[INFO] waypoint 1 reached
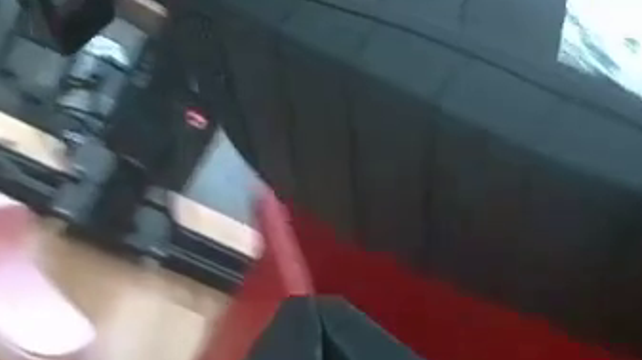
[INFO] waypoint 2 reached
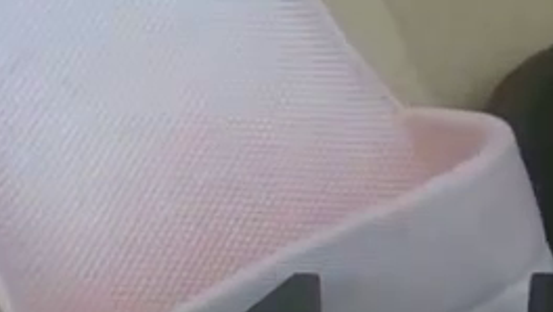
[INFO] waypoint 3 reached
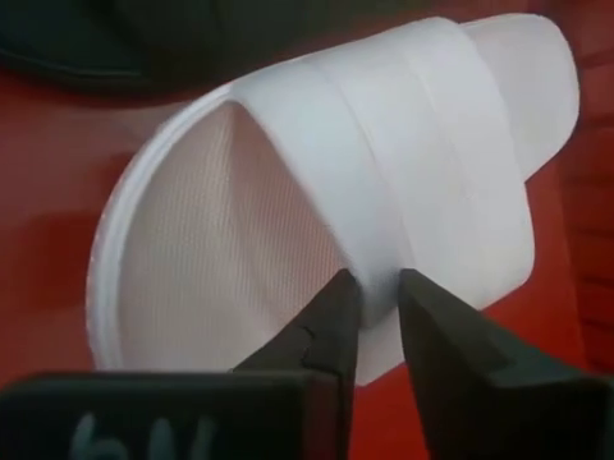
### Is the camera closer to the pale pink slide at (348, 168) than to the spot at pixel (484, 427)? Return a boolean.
False

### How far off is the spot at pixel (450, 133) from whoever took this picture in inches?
Approx. 4.8 in.

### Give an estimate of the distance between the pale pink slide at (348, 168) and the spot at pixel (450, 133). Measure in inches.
Approx. 1.5 in.

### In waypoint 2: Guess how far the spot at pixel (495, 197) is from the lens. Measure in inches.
Approx. 5.2 in.

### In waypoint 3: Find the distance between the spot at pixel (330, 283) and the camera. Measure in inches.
Approx. 3.9 in.

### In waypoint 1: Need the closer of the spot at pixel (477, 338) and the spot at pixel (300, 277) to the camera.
The spot at pixel (300, 277).

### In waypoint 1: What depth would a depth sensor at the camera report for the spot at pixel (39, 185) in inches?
Approx. 24.7 in.

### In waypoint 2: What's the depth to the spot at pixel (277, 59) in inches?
Approx. 6.7 in.

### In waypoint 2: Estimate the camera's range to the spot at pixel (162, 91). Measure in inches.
Approx. 6.5 in.

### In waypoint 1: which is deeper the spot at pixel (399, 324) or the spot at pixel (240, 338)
The spot at pixel (399, 324).

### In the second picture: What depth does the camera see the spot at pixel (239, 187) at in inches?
Approx. 6.5 in.

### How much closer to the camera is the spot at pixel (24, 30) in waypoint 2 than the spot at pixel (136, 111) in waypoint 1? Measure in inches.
17.5 in.

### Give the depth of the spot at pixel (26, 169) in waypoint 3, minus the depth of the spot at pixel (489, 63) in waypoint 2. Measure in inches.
-1.1 in.

